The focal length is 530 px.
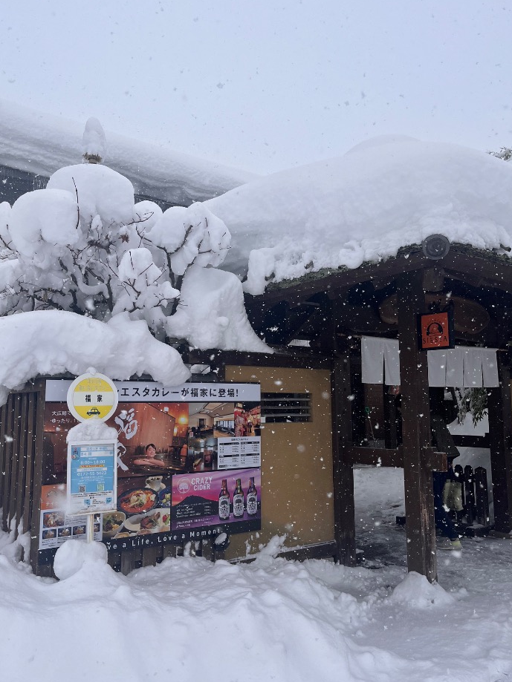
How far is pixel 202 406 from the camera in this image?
5987mm

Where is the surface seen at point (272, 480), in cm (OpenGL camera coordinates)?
(20, -174, -659)

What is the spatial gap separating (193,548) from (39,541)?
65.8 inches

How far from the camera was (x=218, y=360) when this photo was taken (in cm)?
625

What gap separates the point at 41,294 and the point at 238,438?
9.16 feet

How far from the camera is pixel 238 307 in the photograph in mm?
6421

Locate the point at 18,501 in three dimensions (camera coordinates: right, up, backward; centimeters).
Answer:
(-245, -165, -547)

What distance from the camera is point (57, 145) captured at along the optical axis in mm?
9952

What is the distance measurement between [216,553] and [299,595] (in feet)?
3.90

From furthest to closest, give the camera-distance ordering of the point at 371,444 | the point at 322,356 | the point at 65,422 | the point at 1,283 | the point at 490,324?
the point at 371,444 > the point at 490,324 > the point at 322,356 > the point at 1,283 > the point at 65,422

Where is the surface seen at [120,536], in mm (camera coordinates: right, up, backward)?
(-1341, -1937, -5270)

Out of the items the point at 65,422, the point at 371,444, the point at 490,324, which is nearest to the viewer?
the point at 65,422

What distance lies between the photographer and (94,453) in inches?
180

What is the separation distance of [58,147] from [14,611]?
344 inches

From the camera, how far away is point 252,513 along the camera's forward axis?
20.4 feet

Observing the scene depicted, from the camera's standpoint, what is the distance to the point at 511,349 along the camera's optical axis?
921cm

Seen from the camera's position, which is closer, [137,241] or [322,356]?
[137,241]

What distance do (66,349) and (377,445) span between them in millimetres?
13191

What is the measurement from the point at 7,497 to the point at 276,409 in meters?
3.30

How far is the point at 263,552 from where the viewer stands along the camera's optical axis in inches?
249

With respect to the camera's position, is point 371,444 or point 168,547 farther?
point 371,444

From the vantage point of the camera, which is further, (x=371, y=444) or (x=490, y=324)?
(x=371, y=444)

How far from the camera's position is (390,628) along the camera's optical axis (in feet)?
16.2
